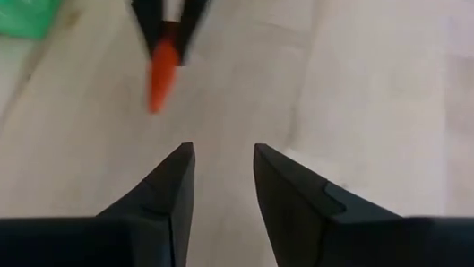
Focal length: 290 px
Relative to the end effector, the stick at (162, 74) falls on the left.
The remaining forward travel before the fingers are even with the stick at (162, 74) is 0.027 m.
